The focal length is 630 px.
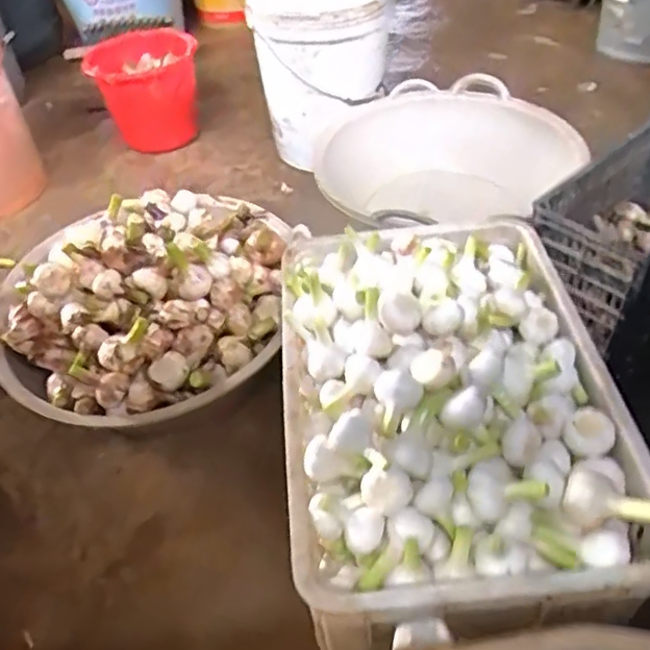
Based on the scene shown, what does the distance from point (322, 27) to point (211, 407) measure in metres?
0.808

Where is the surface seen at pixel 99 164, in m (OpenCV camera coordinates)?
(-0.672, -0.480, 1.868)

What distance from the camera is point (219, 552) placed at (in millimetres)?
907

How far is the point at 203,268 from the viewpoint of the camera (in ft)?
3.204

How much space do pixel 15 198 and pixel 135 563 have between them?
3.379 feet

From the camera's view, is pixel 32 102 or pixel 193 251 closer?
pixel 193 251

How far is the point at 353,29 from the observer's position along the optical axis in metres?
1.244

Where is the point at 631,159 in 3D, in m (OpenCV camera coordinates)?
(0.516, -0.278, 1.047)

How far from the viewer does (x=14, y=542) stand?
37.17 inches

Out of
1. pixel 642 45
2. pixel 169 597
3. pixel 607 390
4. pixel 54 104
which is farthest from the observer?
pixel 54 104

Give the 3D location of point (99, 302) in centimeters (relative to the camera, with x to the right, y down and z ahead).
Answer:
(-35.2, -3.5, 98.0)

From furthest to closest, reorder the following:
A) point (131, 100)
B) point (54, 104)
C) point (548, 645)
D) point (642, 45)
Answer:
point (54, 104), point (131, 100), point (642, 45), point (548, 645)

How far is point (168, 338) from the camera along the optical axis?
94.1 centimetres

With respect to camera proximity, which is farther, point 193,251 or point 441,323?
point 193,251

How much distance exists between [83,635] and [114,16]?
6.745ft

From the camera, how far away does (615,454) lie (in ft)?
2.082

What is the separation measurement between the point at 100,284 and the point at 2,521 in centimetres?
39.8

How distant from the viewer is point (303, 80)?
1396mm

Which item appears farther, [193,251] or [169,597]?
[193,251]

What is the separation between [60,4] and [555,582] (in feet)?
8.489

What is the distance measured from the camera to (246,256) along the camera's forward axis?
3.601 ft

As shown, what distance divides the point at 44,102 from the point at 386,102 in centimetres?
131.3

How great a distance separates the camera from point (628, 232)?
3.856ft
